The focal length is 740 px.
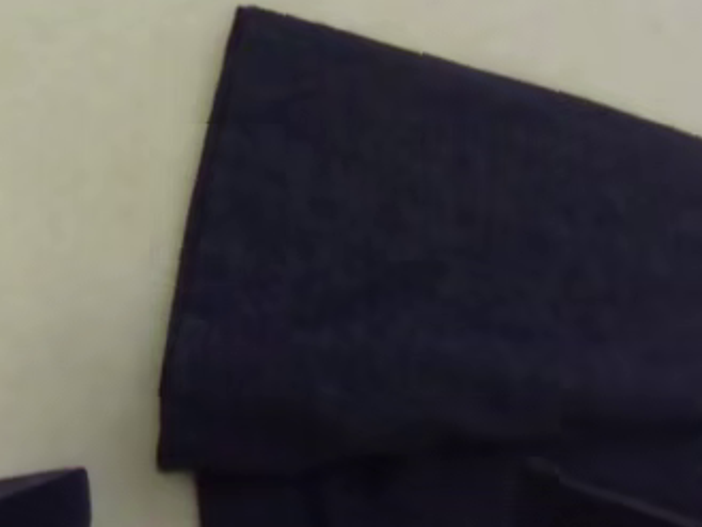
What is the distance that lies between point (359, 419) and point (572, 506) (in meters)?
0.097

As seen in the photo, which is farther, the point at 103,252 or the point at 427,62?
the point at 427,62

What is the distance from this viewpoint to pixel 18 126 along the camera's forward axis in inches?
7.68

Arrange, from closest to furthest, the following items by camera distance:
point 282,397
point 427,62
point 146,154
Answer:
point 282,397 < point 146,154 < point 427,62

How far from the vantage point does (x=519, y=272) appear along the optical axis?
0.716 feet

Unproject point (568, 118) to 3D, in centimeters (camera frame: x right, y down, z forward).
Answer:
(7.6, -5.1, 24.5)

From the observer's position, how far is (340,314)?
196mm

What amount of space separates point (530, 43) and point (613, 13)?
0.168 feet

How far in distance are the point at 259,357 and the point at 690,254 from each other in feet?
0.516

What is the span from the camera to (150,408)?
0.182m

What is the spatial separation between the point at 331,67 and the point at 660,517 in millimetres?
178

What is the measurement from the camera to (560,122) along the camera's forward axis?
0.243 meters

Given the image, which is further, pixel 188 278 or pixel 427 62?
pixel 427 62

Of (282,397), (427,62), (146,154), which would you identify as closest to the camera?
(282,397)

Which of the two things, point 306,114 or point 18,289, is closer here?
point 18,289

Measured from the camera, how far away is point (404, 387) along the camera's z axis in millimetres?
190

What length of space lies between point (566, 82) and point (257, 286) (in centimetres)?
14.2

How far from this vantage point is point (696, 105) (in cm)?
27.5

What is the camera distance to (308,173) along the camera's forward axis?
209 millimetres

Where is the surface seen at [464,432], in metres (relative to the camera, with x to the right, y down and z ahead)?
(0.031, 0.045, 0.193)

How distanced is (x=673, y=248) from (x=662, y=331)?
0.108 ft

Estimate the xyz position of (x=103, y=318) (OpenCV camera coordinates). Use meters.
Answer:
(-0.065, 0.014, 0.186)

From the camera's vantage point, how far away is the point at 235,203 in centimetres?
20.1
